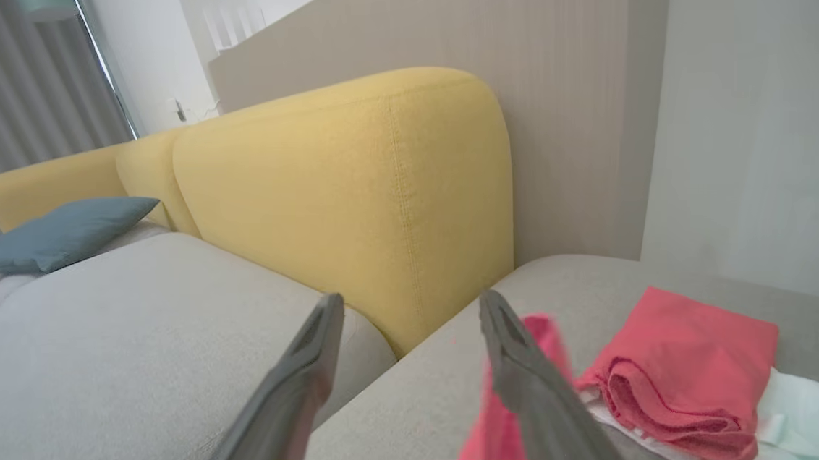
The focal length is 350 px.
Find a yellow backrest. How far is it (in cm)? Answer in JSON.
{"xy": [351, 192], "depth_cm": 52.6}
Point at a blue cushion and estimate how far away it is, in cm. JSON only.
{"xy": [61, 231], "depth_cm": 113.1}
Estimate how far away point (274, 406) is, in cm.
6.9
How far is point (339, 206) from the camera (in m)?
0.563
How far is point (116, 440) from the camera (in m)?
0.391
